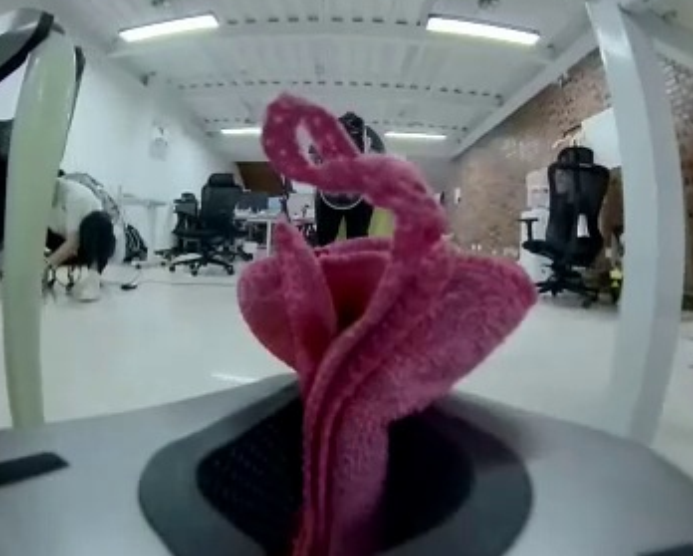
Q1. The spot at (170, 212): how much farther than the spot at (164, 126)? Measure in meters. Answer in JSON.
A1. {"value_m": 0.71}

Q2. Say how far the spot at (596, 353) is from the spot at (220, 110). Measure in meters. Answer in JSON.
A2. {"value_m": 6.32}

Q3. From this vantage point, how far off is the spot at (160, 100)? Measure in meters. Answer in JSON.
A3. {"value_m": 3.91}

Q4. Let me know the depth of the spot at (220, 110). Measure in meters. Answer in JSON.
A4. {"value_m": 4.96}

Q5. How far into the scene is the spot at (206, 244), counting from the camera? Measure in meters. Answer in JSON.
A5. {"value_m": 3.01}

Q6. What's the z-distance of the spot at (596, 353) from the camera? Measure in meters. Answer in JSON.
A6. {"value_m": 1.02}

